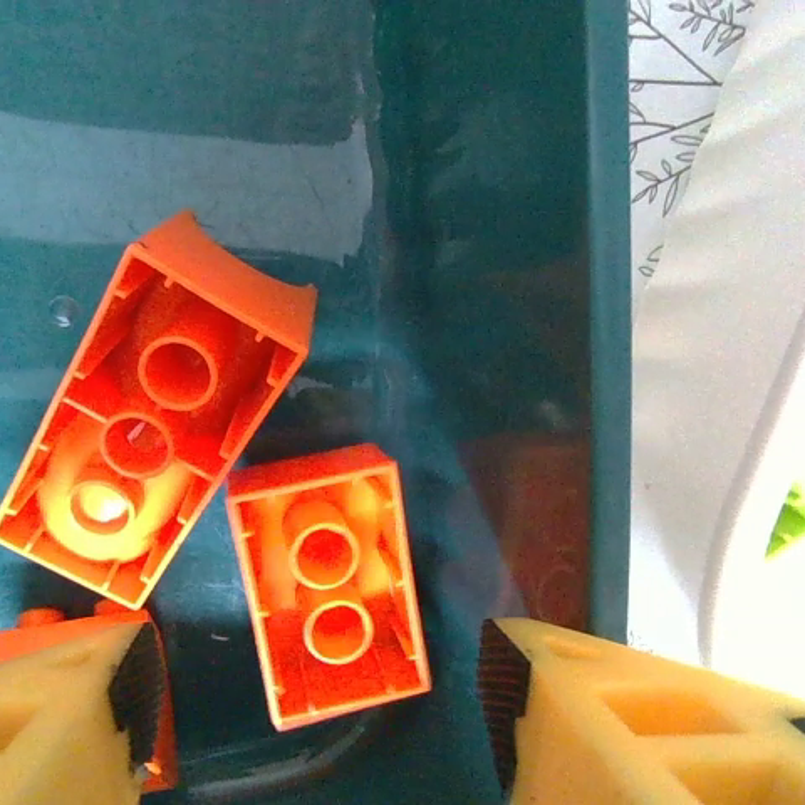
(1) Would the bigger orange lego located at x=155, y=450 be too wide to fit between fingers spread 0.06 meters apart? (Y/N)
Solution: N
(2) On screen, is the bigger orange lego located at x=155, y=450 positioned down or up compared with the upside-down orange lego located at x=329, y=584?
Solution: up
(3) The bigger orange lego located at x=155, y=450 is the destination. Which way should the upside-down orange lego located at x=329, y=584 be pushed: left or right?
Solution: left
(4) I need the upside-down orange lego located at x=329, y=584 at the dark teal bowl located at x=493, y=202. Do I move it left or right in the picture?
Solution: right
